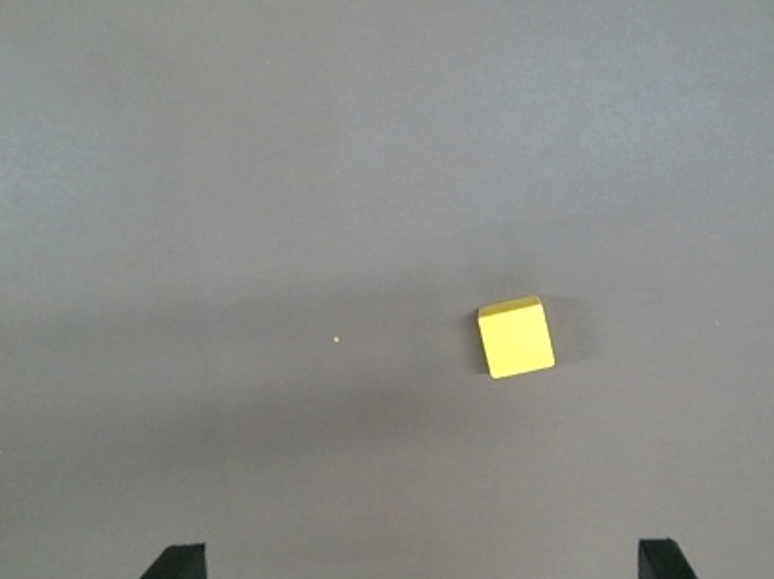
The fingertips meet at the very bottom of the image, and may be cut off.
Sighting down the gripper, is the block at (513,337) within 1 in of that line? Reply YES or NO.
NO

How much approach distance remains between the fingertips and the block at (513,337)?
394 mm

